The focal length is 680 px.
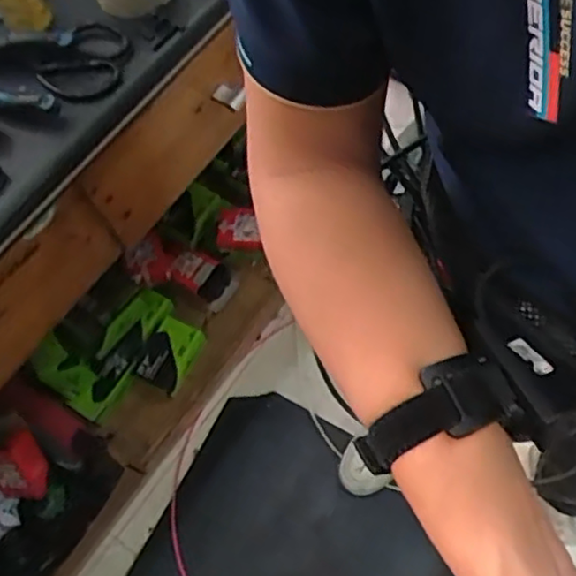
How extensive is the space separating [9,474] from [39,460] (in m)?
0.052

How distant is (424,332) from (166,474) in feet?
3.744

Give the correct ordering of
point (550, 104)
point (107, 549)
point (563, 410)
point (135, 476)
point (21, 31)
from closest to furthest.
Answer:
1. point (550, 104)
2. point (563, 410)
3. point (21, 31)
4. point (135, 476)
5. point (107, 549)

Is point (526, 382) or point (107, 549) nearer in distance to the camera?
point (526, 382)

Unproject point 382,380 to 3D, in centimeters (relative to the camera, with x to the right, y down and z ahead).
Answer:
(4.5, 4.3, 31.6)

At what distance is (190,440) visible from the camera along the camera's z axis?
4.552 ft

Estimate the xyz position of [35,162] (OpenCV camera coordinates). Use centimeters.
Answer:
(-22.7, -11.3, 63.2)

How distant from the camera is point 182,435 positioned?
1.391m

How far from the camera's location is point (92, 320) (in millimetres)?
1221

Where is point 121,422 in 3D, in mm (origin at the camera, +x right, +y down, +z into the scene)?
(-303, 247, 1278)

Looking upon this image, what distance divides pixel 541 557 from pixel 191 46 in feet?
1.938

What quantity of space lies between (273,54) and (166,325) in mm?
1057

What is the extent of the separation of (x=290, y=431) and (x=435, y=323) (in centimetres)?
108.3

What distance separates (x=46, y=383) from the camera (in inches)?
46.10

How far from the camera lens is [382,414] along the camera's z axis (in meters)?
0.312

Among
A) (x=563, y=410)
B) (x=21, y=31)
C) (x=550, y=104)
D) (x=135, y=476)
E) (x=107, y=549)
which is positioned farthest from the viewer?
(x=107, y=549)

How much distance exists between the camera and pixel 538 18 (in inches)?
9.55

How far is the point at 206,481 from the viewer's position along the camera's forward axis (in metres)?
1.359

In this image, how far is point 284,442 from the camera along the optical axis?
54.15 inches

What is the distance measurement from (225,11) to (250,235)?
65.1 cm

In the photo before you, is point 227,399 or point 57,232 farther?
point 227,399

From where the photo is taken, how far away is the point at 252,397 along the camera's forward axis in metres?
1.426

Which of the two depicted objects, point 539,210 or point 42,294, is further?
point 42,294
